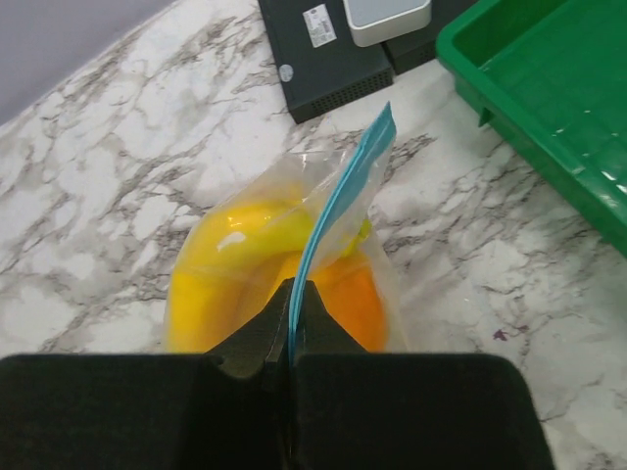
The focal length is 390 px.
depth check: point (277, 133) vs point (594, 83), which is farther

Point (277, 133)

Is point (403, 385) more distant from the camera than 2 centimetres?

Yes

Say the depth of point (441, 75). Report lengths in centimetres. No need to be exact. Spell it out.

Thirty-five centimetres

